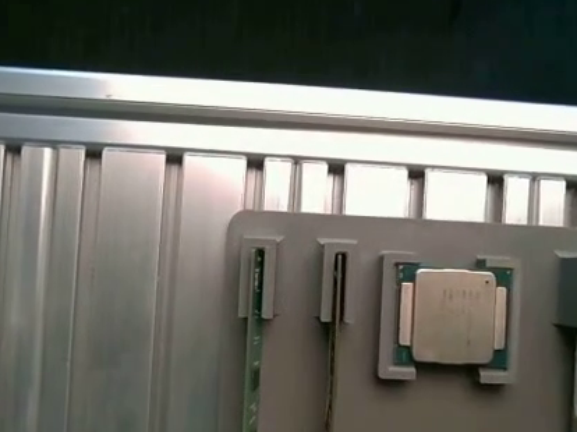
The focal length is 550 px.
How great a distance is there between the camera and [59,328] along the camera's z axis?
266 mm

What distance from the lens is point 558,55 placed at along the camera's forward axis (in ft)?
3.845

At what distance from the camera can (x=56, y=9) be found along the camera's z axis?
1.160m

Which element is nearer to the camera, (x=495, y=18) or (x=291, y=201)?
(x=291, y=201)

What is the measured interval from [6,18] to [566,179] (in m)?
1.193

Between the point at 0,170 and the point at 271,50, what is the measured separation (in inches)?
37.12

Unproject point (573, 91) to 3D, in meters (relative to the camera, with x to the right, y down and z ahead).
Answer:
(0.598, -0.260, 1.162)

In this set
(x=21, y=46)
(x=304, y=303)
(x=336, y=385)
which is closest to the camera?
(x=336, y=385)

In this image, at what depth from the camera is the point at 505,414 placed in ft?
0.831

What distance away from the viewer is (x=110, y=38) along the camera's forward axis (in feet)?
3.784

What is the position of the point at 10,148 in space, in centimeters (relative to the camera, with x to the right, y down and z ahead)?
(-13.8, -3.3, 27.7)

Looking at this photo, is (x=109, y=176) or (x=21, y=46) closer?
(x=109, y=176)

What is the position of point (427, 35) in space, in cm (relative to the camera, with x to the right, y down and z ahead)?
(28.8, -37.2, 116.8)

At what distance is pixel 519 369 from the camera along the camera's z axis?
0.256 metres

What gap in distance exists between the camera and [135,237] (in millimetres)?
271

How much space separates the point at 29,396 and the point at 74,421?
0.99 inches

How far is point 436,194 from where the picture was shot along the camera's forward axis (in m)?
0.273

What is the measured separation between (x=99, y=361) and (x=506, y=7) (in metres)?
1.184

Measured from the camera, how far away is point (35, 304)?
26.7 centimetres

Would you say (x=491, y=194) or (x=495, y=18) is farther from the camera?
(x=495, y=18)

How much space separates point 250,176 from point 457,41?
102.4cm

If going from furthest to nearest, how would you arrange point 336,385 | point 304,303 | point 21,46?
point 21,46 → point 304,303 → point 336,385

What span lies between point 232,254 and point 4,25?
111.8 cm
